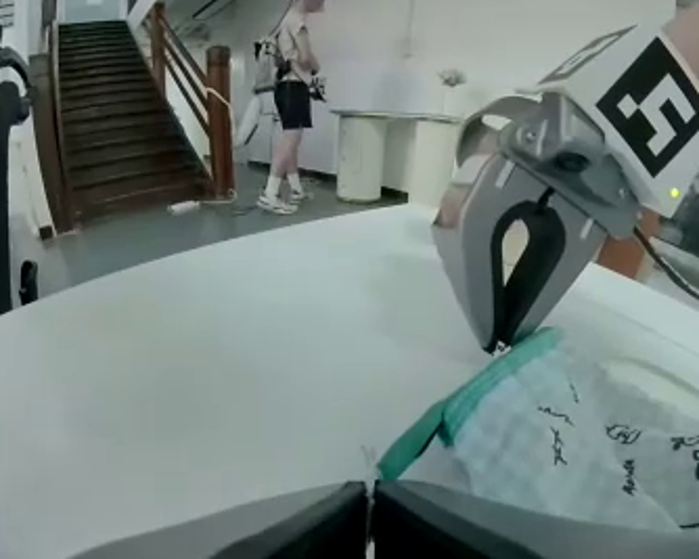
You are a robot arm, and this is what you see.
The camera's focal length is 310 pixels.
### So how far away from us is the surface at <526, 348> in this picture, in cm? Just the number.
17.2

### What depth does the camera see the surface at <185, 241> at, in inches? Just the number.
70.8

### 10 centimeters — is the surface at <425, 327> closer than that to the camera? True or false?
False

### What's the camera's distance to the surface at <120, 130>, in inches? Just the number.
107.7

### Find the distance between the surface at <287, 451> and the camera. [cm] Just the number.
13.0

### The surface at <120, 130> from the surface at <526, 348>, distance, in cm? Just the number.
386.3

